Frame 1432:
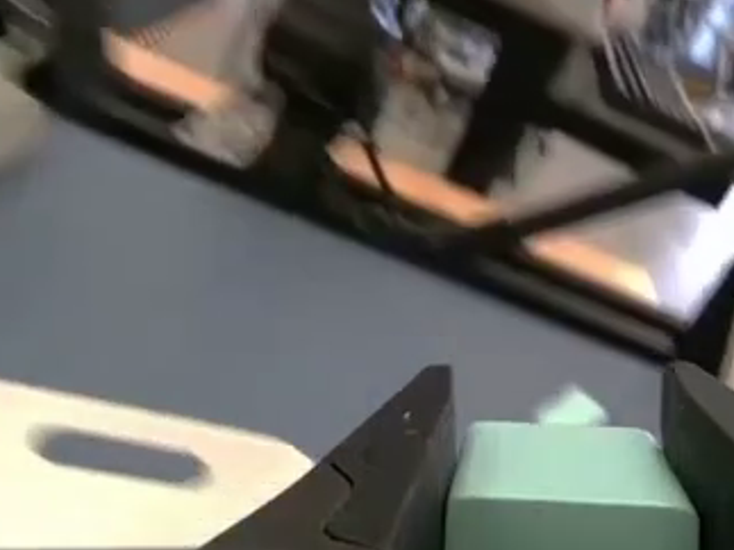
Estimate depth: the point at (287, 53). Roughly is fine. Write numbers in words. Fifty-three centimetres.
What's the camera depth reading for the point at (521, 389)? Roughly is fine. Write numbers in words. Forty-nine centimetres.
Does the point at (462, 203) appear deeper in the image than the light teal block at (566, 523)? Yep.
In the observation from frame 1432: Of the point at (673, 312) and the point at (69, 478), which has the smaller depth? The point at (69, 478).
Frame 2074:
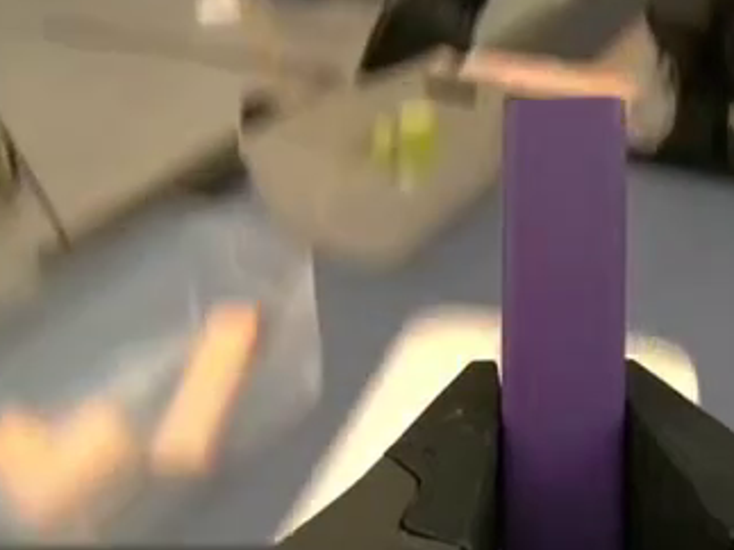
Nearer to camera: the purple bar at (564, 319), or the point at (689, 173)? The purple bar at (564, 319).
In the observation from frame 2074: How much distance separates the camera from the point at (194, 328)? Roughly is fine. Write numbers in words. Fifty-three centimetres.
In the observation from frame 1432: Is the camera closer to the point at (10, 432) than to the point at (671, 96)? Yep.
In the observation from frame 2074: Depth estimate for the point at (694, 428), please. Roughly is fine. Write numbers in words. Eight centimetres.
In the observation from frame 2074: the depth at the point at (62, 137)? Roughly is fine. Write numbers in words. Two hundred ninety-nine centimetres.
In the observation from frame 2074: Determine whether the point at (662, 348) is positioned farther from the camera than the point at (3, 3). Nope.
